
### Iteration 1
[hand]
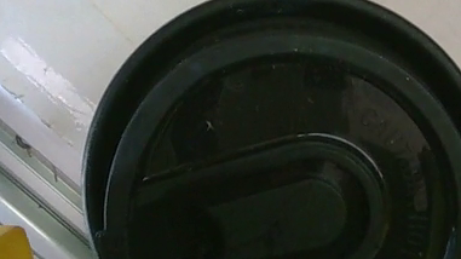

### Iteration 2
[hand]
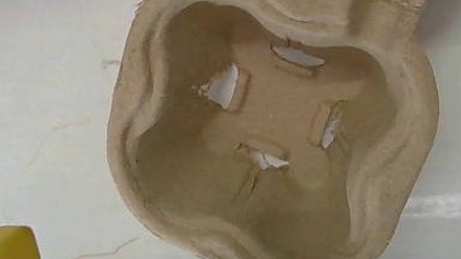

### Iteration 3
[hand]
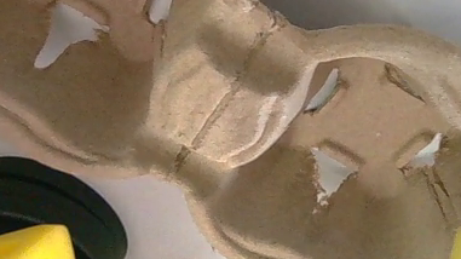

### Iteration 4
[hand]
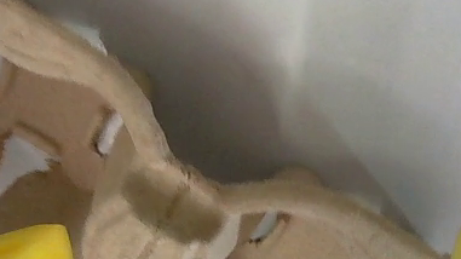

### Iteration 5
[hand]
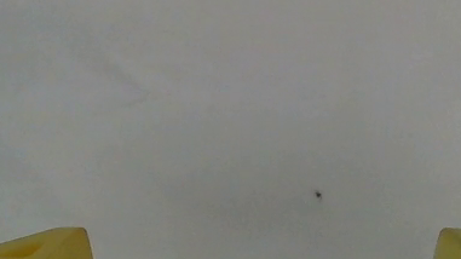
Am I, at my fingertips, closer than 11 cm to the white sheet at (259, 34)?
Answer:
yes
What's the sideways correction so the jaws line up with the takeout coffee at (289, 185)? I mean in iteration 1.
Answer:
Probably 0.6 cm to the right.
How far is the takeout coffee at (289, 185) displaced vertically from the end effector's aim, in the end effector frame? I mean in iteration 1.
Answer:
It's 0.4 cm up.
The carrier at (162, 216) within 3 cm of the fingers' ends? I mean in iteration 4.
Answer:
no
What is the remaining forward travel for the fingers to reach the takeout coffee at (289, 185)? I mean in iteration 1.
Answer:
About 1.6 cm along the axis.
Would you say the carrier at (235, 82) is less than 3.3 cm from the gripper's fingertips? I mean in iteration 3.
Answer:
no
